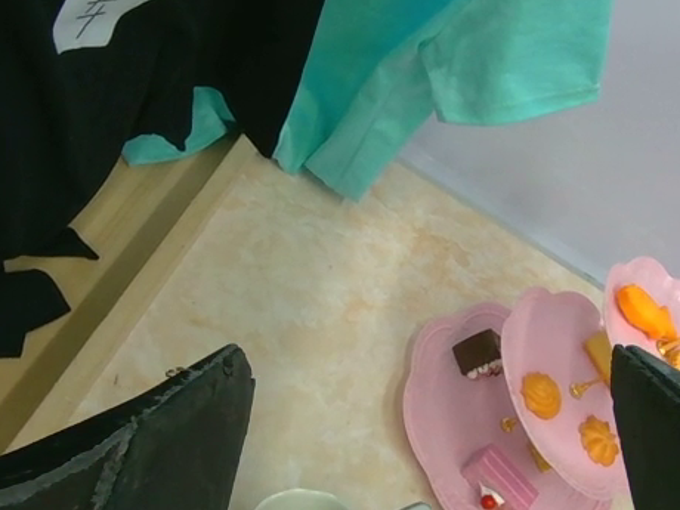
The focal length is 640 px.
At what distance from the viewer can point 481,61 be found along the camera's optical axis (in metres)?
0.452

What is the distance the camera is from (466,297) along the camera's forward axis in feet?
2.314

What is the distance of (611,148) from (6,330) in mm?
611

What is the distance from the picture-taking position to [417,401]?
604 millimetres

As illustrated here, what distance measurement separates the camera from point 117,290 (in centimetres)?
54.2

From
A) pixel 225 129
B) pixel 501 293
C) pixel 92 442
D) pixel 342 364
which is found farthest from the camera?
pixel 501 293

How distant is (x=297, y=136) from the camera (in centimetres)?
65.8

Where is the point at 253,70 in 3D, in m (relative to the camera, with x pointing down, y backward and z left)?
(-0.137, -0.495, 0.062)

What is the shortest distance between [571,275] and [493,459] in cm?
32.4

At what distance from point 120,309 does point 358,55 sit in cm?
28.9

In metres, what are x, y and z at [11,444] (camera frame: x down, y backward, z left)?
(0.126, -0.448, 0.215)

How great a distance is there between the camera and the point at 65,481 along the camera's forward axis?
0.260ft

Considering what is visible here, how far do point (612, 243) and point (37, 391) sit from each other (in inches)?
26.13

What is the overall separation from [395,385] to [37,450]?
53.5 centimetres

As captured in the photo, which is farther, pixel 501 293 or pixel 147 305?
pixel 501 293

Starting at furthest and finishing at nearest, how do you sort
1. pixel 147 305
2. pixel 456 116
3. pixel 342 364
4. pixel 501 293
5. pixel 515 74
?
1. pixel 501 293
2. pixel 342 364
3. pixel 147 305
4. pixel 456 116
5. pixel 515 74

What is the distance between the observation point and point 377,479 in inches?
21.71

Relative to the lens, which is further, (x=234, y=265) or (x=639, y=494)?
(x=234, y=265)

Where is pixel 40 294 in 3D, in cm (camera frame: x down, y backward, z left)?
(3.0, -50.2, 21.7)

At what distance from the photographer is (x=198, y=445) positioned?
11.8 centimetres

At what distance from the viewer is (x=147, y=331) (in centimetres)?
54.0

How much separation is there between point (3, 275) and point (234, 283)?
17.8 cm

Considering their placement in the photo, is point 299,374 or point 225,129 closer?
point 299,374
